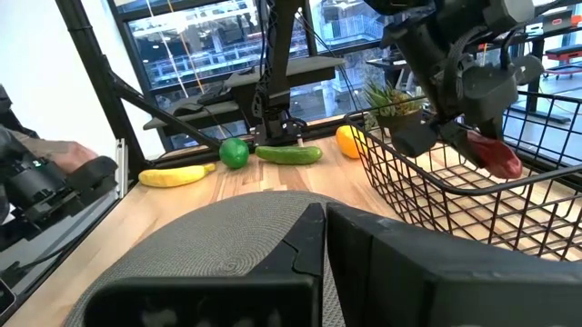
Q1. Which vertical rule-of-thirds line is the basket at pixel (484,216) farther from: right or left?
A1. left

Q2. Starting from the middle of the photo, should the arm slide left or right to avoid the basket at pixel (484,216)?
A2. left

